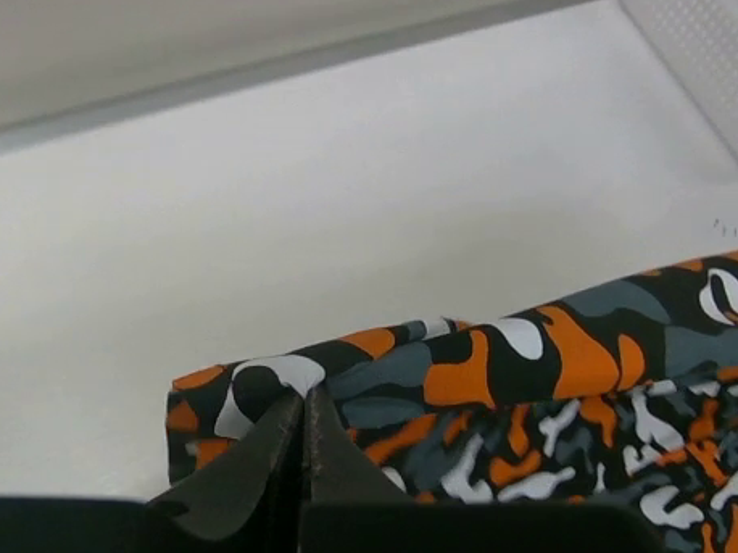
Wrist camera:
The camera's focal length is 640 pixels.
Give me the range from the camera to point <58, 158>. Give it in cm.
46.3

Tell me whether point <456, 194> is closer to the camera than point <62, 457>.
no

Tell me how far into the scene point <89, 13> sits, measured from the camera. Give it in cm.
41.8

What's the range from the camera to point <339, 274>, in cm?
49.5

